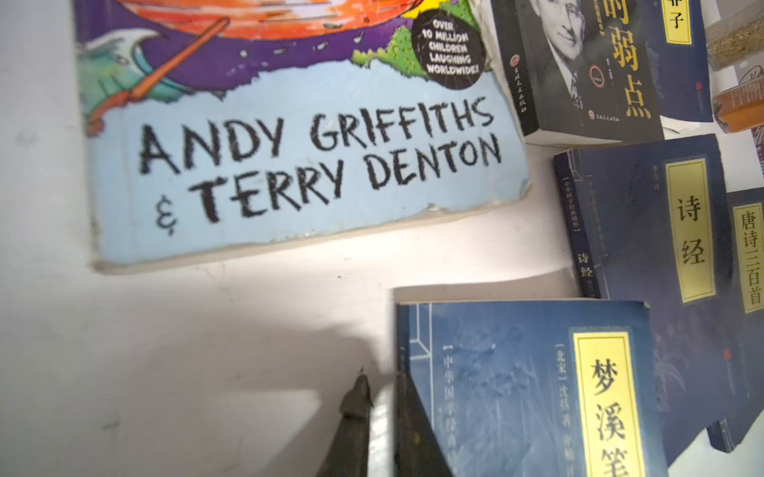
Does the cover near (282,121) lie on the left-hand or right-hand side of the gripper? In this image, the cover near (282,121) sits on the gripper's left.
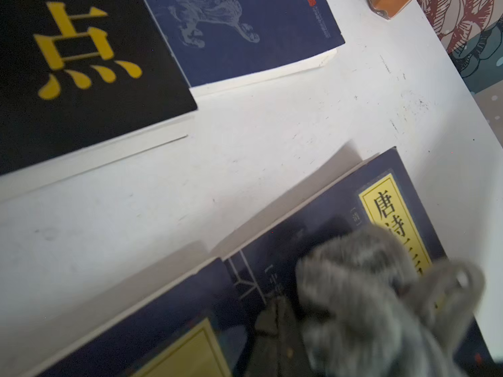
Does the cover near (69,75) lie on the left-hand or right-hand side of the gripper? In this image, the cover near (69,75) sits on the gripper's left.
